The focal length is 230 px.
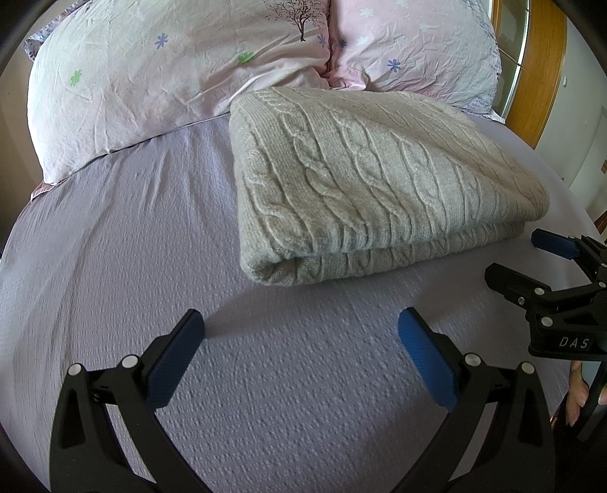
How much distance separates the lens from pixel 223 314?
0.371 ft

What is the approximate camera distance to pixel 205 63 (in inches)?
8.02

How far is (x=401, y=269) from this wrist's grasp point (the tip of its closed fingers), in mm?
67

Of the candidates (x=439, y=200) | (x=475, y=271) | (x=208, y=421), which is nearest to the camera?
(x=208, y=421)

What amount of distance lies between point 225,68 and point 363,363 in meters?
0.335

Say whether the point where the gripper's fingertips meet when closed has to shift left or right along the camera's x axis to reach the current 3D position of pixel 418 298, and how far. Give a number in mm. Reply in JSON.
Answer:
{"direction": "right", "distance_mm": 69}

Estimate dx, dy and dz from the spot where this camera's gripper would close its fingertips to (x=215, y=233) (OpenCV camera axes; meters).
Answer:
(-0.056, -0.046, 0.014)

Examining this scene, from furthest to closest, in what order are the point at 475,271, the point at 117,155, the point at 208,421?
the point at 117,155, the point at 475,271, the point at 208,421

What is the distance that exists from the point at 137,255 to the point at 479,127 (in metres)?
0.580

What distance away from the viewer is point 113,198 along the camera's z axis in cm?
16.9

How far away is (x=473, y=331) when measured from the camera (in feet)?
0.361

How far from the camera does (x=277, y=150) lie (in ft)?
0.380

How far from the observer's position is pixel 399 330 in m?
0.109

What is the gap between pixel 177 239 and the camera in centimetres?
14.1

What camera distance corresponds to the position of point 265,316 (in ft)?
0.373

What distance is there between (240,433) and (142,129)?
34.4 cm

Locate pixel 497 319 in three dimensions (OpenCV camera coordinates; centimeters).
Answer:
(13.3, 4.7, 11.3)

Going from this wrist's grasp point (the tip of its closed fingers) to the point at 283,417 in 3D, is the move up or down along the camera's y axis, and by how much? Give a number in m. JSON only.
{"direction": "down", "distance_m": 0.039}

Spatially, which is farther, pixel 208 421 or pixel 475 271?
pixel 475 271

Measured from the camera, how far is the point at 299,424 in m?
0.082

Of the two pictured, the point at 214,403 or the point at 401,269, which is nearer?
the point at 214,403

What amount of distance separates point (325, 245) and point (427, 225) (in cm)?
6.0

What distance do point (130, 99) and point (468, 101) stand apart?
62.1cm

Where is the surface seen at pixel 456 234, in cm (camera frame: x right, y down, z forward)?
(10.2, -1.1, 13.0)

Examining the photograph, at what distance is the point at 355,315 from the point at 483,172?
0.139m

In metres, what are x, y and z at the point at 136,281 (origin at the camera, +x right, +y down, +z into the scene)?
(-0.105, 0.019, 0.120)

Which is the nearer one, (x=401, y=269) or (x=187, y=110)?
(x=401, y=269)
